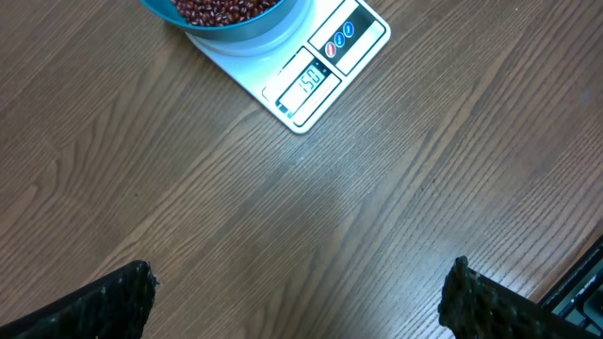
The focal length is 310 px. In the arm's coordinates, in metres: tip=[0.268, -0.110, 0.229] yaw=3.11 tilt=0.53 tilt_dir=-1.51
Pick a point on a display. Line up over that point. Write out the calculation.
Display: at (311, 80)
Where the gripper would land: (312, 216)
Error right in the picture ≈ -0.003 m
Error up in the picture ≈ 0.144 m
Picture right, in the arm's axes = (cos(yaw), sin(yaw)) = (cos(3.11), sin(3.11)) = (-1.000, 0.032)
Picture up, in the arm's axes = (-sin(yaw), cos(yaw)) = (-0.032, -1.000)
Move = error right × picture right + error up × picture up = -0.003 × (-1.000, 0.032) + 0.144 × (-0.032, -1.000) = (-0.002, -0.144) m
Goal = tip + move = (0.268, -0.110) + (-0.002, -0.144) = (0.266, -0.254) m
Length of the move = √((-0.002)² + (-0.144)²) = 0.144 m
Lined up before the move (within 0.02 m)? 0.144 ≥ 0.02, so no
